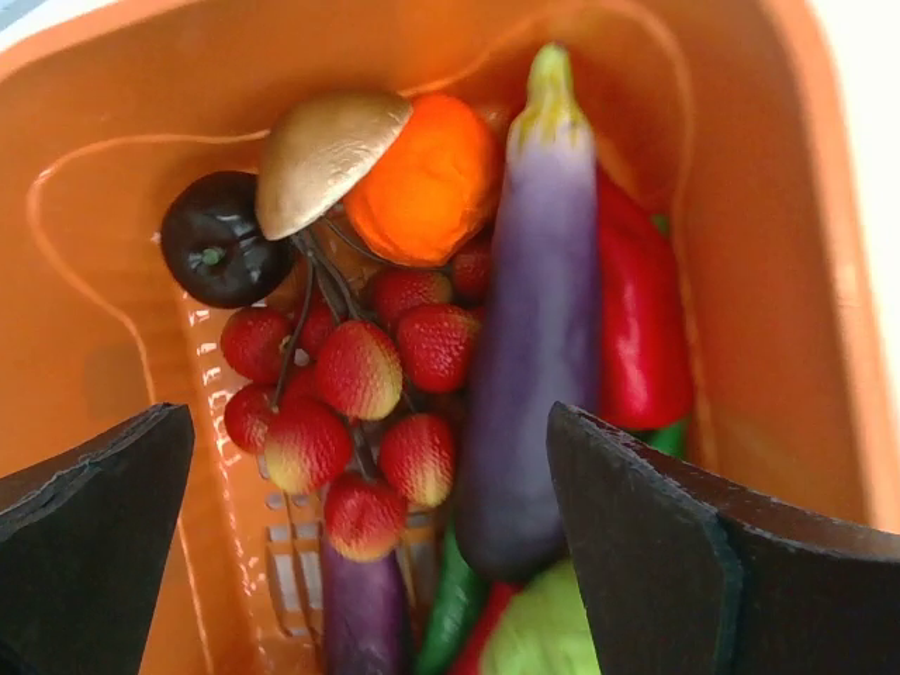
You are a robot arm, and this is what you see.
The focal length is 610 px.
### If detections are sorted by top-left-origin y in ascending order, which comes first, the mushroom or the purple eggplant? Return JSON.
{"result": "the mushroom"}

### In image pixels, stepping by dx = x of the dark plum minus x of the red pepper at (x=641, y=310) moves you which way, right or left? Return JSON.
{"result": "left"}

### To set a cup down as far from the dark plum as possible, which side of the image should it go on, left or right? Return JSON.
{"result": "right"}

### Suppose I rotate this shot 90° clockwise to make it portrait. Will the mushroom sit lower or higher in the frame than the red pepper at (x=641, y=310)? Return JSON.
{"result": "higher"}

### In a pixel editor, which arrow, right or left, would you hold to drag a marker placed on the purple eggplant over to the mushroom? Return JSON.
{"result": "left"}

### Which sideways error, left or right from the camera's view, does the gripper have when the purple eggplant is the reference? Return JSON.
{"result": "left"}

